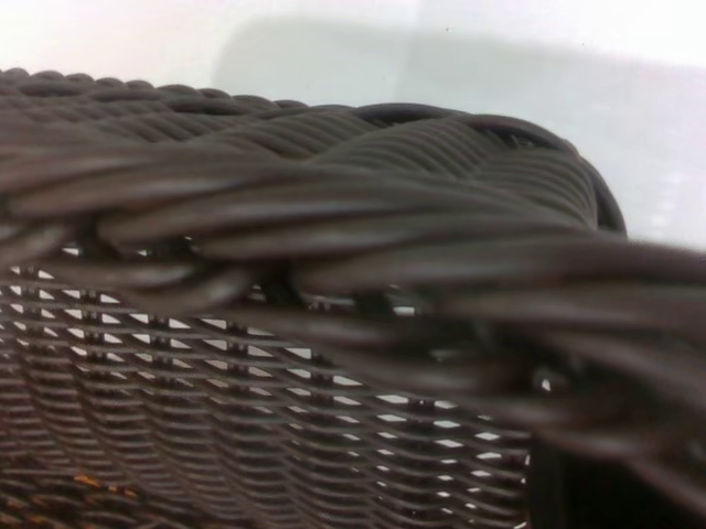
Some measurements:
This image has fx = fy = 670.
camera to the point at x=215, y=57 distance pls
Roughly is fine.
Maybe 14 inches.
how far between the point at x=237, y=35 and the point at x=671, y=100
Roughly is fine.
I get 8 inches.
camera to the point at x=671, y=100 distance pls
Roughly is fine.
It's 10 inches away.
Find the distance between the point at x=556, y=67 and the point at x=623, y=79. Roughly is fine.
Estimated: 1 inch.
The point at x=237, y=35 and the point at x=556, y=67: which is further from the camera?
The point at x=237, y=35, by depth.
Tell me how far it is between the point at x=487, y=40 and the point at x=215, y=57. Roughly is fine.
The distance is about 6 inches.
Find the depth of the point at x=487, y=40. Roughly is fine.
Its depth is about 11 inches.
